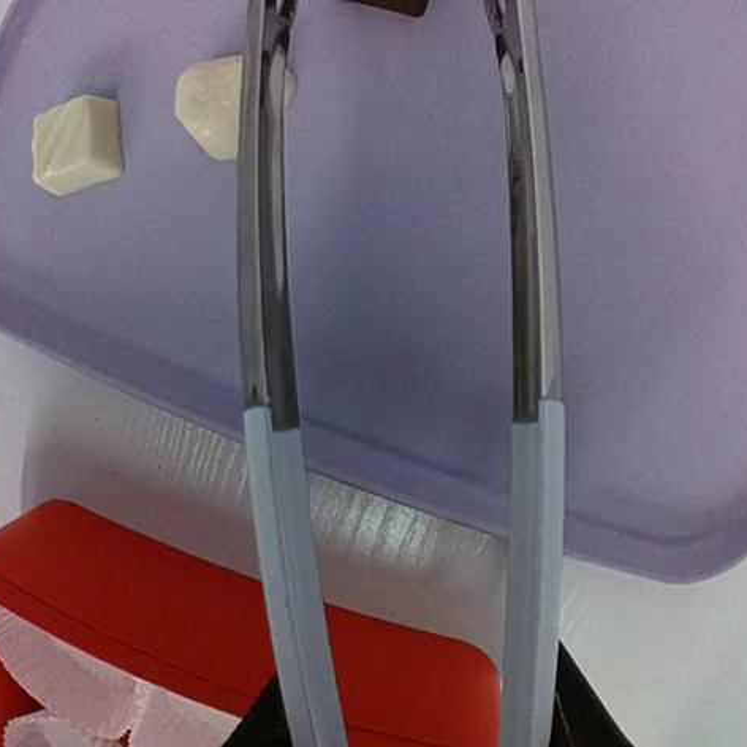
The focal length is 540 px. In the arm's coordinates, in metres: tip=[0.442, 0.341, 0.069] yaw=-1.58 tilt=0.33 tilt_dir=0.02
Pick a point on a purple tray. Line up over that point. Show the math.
Purple tray: at (724, 127)
Spot straight below the gripper: (423, 522)
Error right in the image ≈ 0.095 m
Error up in the image ≈ 0.123 m
Image right, in the arm's axes = (cos(yaw), sin(yaw)) = (cos(-1.58), sin(-1.58)) = (-0.009, -1.000)
Image up, in the arm's axes = (-sin(yaw), cos(yaw)) = (1.000, -0.009)
Move = error right × image right + error up × image up = 0.095 × (-0.009, -1.000) + 0.123 × (1.000, -0.009) = (0.122, -0.096) m
New position = tip + move = (0.442, 0.341) + (0.122, -0.096) = (0.564, 0.245) m
Length of the move = √(0.122² + (-0.096)²) = 0.155 m
Lined up before the move (within 0.02 m)? 0.155 ≥ 0.02, so no
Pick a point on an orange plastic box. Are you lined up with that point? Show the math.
Orange plastic box: at (171, 618)
Spot straight below the gripper: (423, 522)
Error right in the image ≈ -0.070 m
Error up in the image ≈ -0.017 m
Image right, in the arm's axes = (cos(yaw), sin(yaw)) = (cos(-1.58), sin(-1.58)) = (-0.009, -1.000)
Image up, in the arm's axes = (-sin(yaw), cos(yaw)) = (1.000, -0.009)
Move = error right × image right + error up × image up = -0.070 × (-0.009, -1.000) + (-0.017) × (1.000, -0.009) = (-0.016, 0.070) m
New position = tip + move = (0.442, 0.341) + (-0.016, 0.070) = (0.426, 0.411) m
Length of the move = √((-0.016)² + 0.070²) = 0.072 m
Lined up (within 0.02 m)? 0.072 ≥ 0.02, so no
